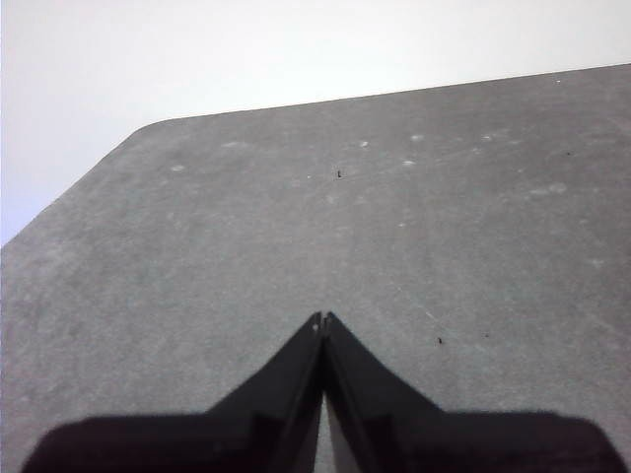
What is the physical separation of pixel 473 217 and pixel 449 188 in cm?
5.7

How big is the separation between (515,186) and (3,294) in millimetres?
461

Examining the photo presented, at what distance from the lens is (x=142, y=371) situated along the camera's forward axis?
287mm

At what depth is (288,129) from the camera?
639 mm

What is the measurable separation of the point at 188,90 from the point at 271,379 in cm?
72.1

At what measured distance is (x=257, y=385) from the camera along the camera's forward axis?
89mm

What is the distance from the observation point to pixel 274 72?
2.311 feet

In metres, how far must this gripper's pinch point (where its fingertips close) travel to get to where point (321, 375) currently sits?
0.02

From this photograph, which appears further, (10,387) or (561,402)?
(10,387)

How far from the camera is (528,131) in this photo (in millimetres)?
510

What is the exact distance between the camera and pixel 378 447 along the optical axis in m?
0.07

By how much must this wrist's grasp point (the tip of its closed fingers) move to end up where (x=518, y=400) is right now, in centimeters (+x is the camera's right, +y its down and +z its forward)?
(10.1, 5.8, 10.0)

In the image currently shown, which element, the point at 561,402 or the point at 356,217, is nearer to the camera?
the point at 561,402

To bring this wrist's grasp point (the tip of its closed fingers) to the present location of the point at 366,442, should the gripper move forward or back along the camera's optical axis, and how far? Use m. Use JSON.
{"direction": "back", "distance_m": 0.059}

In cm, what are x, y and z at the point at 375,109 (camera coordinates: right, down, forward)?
(7.6, -18.6, 65.4)

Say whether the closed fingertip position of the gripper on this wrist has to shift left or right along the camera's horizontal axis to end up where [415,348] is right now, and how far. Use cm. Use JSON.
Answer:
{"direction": "right", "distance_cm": 5.6}

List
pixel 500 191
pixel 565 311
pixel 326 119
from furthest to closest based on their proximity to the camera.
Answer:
1. pixel 326 119
2. pixel 500 191
3. pixel 565 311

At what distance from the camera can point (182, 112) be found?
747mm

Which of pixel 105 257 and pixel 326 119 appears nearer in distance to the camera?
pixel 105 257

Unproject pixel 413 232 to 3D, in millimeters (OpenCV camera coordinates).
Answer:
(76, -4, 375)

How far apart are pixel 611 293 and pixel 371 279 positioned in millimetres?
154

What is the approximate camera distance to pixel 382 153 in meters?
0.52

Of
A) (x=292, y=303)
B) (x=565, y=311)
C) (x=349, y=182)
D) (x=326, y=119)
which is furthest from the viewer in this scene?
(x=326, y=119)

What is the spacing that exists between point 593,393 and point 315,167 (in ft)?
1.18

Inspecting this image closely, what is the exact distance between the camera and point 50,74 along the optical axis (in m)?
0.73

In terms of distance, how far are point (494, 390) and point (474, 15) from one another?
0.58 metres

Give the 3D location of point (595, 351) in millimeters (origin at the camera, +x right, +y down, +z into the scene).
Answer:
(152, 64, 251)
